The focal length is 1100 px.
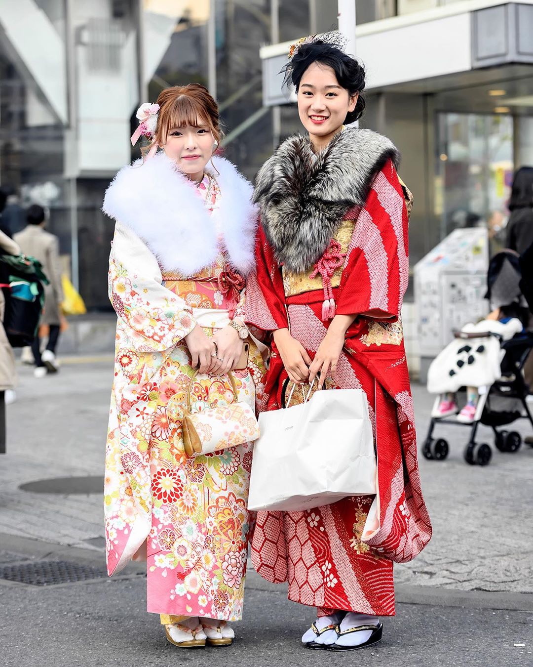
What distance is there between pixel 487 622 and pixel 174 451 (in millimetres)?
1353

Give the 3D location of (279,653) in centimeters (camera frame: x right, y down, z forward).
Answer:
(4, 108, 370)

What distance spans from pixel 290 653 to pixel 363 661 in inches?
10.4

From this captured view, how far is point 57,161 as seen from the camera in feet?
53.2

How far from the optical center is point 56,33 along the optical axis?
16.1 meters

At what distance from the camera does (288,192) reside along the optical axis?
12.2 feet

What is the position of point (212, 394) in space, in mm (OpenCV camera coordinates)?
(-187, 211, 3793)

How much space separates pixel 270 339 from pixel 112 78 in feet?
44.0

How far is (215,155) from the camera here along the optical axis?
4.02 m

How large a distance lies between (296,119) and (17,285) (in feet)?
36.3

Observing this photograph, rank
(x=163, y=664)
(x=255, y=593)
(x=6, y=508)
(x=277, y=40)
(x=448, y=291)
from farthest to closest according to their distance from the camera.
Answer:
(x=277, y=40) > (x=448, y=291) > (x=6, y=508) > (x=255, y=593) > (x=163, y=664)

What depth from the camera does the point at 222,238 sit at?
3801mm

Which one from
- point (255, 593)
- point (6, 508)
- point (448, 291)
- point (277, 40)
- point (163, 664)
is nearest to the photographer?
point (163, 664)

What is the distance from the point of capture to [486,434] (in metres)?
8.23

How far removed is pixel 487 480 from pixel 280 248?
3370 mm

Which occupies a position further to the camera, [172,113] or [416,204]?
[416,204]

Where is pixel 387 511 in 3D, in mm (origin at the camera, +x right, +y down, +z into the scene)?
(398, 583, 3602)

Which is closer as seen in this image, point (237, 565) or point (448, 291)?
point (237, 565)

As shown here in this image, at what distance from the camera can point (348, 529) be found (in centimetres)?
366

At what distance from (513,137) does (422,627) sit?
9.35 meters

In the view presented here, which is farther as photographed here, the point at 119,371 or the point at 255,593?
the point at 255,593

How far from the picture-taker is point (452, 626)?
4023 mm

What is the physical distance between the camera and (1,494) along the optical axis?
661 cm
